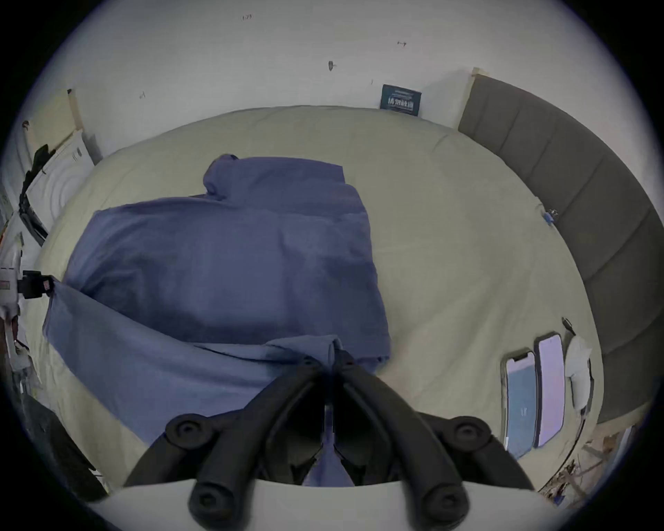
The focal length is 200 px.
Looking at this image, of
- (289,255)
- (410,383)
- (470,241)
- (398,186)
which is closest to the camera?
(410,383)

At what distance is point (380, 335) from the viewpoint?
0.16m

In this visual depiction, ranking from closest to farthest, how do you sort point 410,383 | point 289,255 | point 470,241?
point 410,383
point 289,255
point 470,241

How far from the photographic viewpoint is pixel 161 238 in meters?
0.20

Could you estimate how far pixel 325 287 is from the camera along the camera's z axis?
0.18 m

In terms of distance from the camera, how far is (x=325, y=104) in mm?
649

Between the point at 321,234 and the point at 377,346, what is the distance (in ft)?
0.41

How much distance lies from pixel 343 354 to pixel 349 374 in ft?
0.07

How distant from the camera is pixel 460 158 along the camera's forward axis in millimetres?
372

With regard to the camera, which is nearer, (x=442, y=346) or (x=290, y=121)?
(x=442, y=346)

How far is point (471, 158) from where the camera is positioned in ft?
1.24

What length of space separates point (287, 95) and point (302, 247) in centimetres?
82.3

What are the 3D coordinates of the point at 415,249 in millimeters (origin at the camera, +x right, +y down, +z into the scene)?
(96, -19, 214)

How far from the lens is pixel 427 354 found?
15.5cm

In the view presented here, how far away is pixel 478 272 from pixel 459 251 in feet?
0.12

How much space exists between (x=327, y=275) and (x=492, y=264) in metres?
0.22

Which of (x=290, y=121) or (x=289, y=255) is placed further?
(x=290, y=121)

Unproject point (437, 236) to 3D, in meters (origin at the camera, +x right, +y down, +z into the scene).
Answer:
(0.134, -0.037, 0.226)

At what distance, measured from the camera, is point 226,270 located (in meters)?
0.19

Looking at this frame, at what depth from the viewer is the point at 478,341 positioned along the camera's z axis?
0.522ft

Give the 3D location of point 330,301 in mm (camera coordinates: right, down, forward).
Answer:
(-1, 31, 171)

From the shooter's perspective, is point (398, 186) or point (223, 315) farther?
point (398, 186)

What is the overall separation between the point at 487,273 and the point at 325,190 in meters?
0.23
